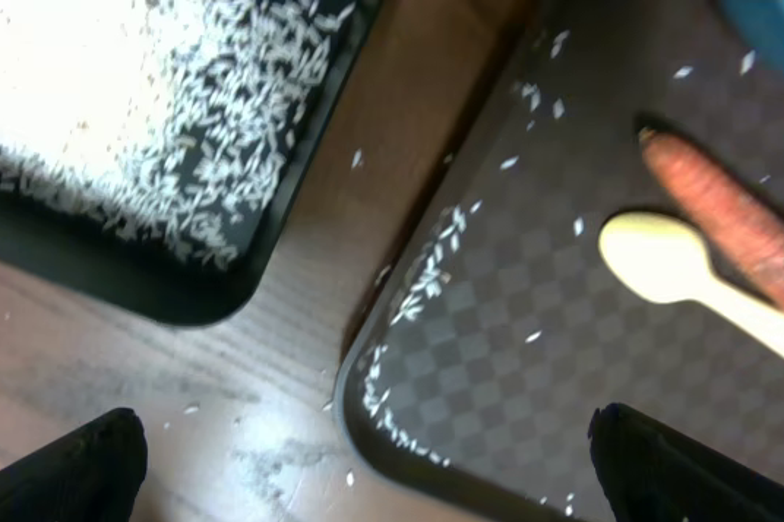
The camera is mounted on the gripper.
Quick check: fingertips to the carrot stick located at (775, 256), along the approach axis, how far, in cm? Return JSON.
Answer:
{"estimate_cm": 10.0}
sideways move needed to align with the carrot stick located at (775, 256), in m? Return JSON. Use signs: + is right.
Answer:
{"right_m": 0.165}
